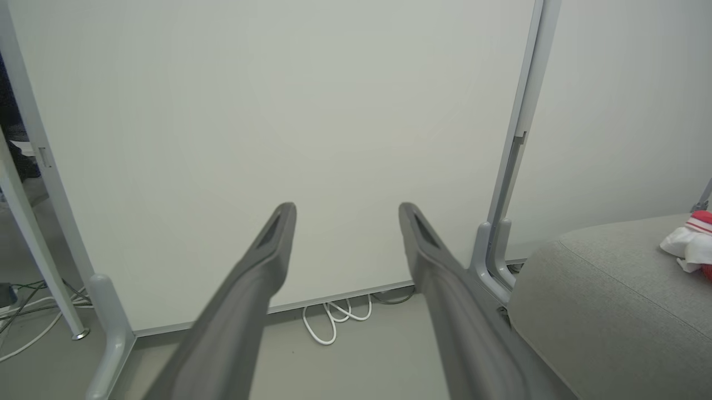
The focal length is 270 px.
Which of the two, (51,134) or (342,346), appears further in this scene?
(342,346)

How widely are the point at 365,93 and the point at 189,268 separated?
21.31 inches

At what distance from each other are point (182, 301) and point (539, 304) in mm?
777

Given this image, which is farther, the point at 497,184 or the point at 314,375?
the point at 497,184

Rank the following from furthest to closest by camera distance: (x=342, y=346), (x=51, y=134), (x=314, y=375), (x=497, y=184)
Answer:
1. (x=497, y=184)
2. (x=342, y=346)
3. (x=314, y=375)
4. (x=51, y=134)

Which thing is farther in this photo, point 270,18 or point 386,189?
point 386,189

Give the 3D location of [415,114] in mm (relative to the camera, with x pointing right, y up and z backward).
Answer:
(137, 178, -615)

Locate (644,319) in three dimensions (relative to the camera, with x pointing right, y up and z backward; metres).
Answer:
(0.424, -0.187, -0.372)

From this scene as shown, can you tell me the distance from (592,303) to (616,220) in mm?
819

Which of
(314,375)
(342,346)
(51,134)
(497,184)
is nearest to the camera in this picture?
(51,134)

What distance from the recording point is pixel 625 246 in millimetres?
477

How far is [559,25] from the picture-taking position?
2.076 feet

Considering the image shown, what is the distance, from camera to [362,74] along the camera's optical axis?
1.806 feet

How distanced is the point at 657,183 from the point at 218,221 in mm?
1522

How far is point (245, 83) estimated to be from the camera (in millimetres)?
497

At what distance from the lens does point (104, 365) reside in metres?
0.532

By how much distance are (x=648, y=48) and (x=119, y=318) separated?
1.547 meters

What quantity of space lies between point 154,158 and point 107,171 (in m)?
0.086

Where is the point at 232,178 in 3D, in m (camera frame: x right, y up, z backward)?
(-0.249, 0.029, -0.551)

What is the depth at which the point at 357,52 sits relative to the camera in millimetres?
533

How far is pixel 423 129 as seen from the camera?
634mm

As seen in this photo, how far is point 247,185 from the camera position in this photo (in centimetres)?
56.6

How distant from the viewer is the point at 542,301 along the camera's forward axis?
1.750ft
